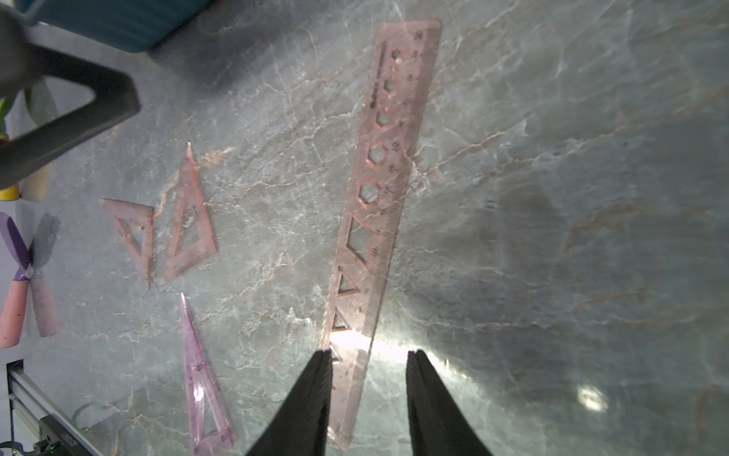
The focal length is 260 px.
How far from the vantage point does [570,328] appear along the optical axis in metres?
0.10

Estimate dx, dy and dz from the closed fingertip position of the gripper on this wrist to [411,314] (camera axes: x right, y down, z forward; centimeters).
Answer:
(2.1, -0.9, 2.8)

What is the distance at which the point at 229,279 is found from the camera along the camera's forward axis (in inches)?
7.21

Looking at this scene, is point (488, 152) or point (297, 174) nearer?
point (488, 152)

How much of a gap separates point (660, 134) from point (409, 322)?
4.41 inches

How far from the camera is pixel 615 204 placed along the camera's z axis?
89mm

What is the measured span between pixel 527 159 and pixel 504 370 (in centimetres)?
8.1

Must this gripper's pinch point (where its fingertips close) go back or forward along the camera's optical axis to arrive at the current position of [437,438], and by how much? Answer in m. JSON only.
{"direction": "back", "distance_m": 0.035}

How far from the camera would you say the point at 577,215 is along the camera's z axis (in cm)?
9.4

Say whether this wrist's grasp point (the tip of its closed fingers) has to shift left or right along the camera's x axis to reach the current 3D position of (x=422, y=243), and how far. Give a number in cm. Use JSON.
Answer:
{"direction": "right", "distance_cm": 2.6}

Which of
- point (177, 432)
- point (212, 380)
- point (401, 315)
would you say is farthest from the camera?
point (177, 432)

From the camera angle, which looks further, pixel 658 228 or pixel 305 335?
pixel 305 335

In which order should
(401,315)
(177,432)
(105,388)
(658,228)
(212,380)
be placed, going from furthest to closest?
(105,388) > (177,432) > (212,380) > (401,315) > (658,228)

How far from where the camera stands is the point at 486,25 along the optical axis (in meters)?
0.11

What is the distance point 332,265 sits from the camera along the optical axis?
5.66 inches

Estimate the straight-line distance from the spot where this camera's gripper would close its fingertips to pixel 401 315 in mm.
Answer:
36

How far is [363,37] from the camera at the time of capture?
131 millimetres

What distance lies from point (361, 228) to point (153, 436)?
0.946 ft

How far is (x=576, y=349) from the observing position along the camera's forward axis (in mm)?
96

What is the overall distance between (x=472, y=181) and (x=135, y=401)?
360 mm

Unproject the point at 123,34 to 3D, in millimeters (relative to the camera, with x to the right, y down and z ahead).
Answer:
(-183, -133, 193)

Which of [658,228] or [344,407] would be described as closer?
[658,228]

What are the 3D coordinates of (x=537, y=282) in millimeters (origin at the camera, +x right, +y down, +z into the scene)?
(68, 22, 100)

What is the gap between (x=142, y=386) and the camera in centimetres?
24.7

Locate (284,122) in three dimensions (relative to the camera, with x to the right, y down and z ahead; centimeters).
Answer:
(-4.9, -5.7, 15.6)

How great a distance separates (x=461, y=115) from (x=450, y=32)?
35 millimetres

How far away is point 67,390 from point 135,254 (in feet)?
0.88
